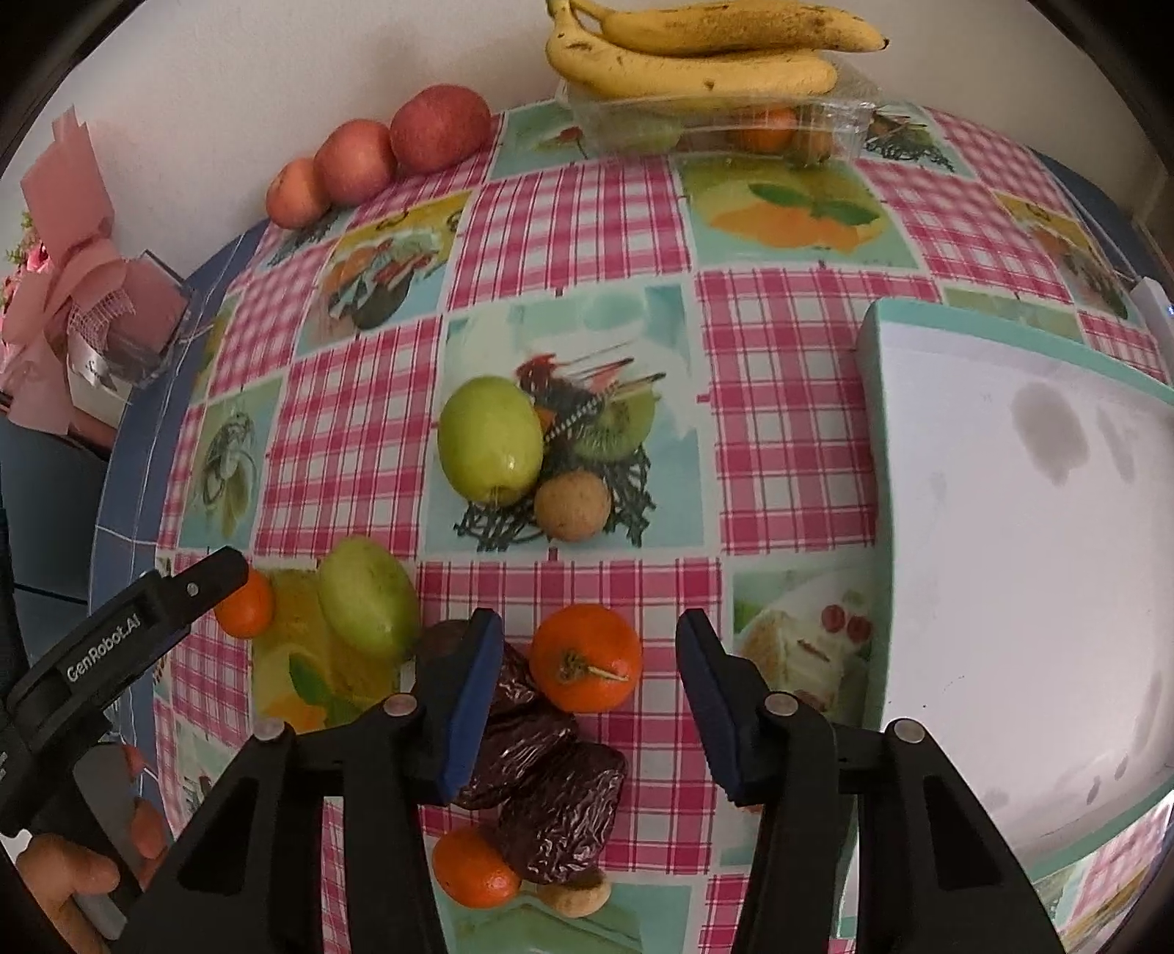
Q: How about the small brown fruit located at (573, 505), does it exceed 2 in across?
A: no
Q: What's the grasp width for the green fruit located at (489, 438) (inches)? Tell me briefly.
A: 1.5 in or so.
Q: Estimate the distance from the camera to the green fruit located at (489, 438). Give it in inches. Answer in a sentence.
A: It's about 5.9 in away.
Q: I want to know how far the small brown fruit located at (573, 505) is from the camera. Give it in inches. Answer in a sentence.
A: Its depth is about 5.8 in.
